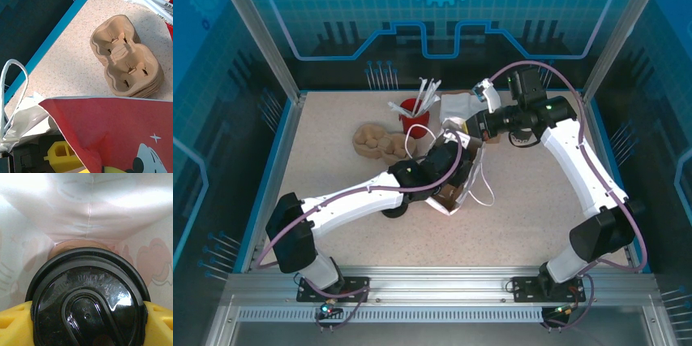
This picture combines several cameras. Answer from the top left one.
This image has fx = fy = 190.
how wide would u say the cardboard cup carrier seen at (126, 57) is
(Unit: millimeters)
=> approximately 101 mm
